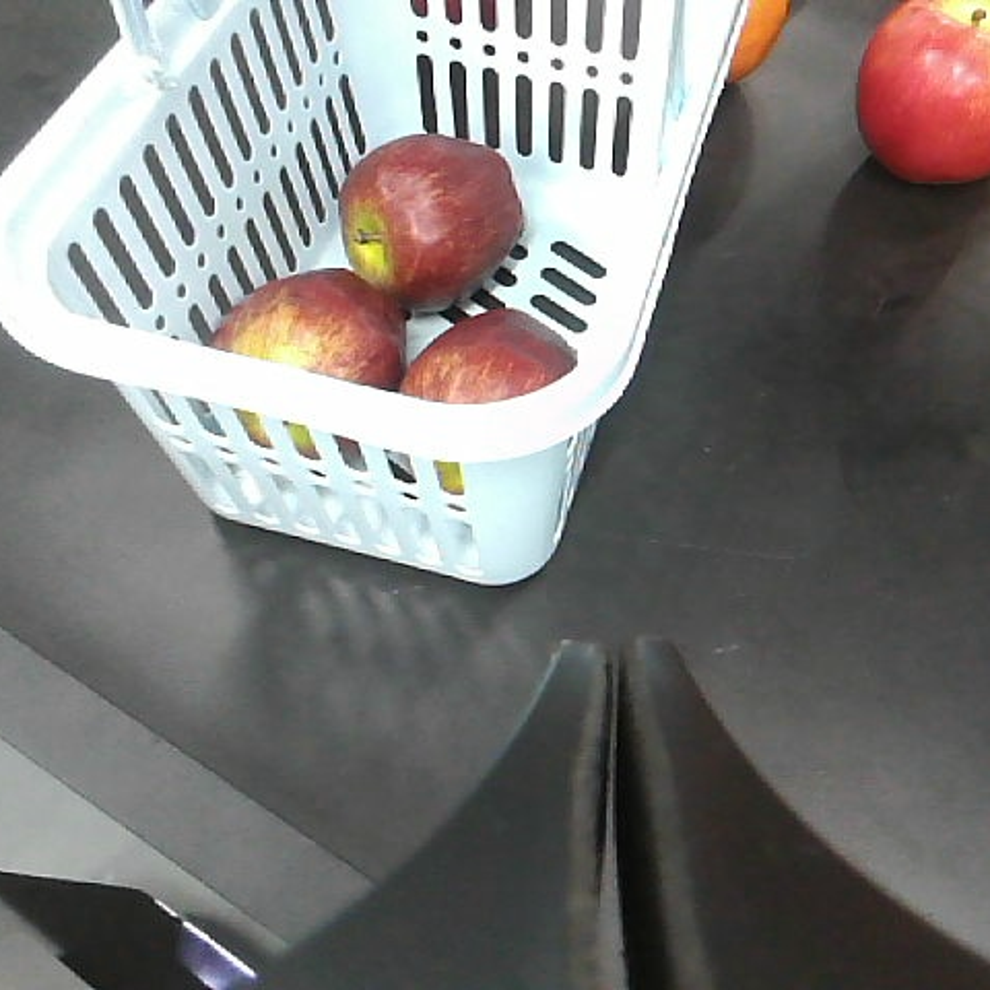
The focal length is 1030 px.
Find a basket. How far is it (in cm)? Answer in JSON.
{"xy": [180, 184], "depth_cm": 36.6}
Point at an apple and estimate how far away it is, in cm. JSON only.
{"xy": [953, 87], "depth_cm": 46.4}
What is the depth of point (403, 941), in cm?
6.3
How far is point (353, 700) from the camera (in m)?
0.38
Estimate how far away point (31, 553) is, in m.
0.40
